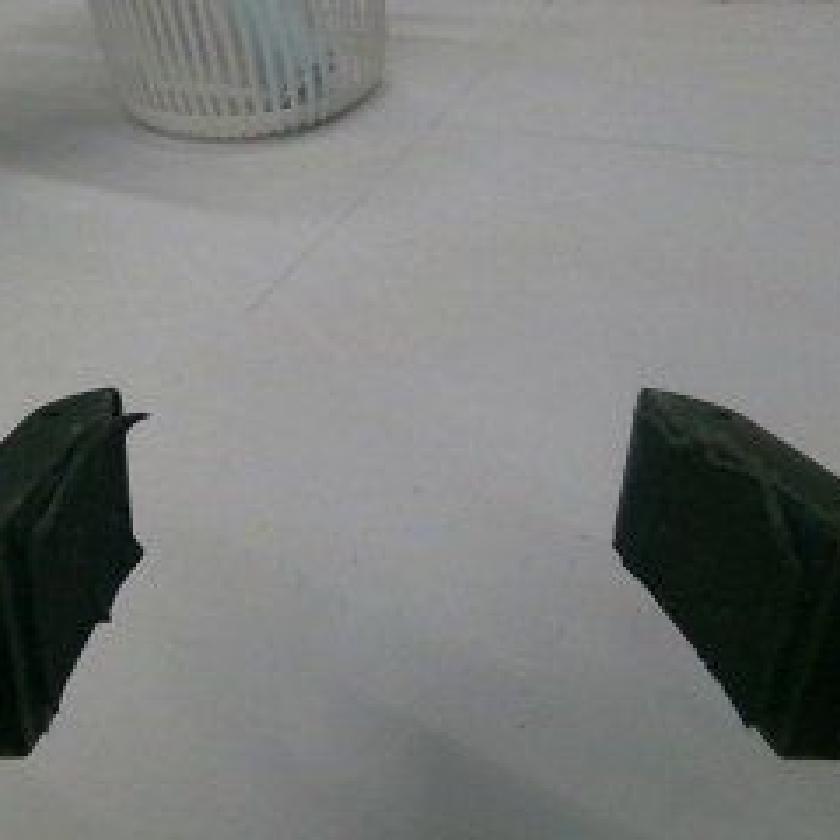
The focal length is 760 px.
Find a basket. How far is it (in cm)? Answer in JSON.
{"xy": [239, 61], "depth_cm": 29.0}
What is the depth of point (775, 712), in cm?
7.7
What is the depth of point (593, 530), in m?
0.159
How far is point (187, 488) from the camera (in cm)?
18.4
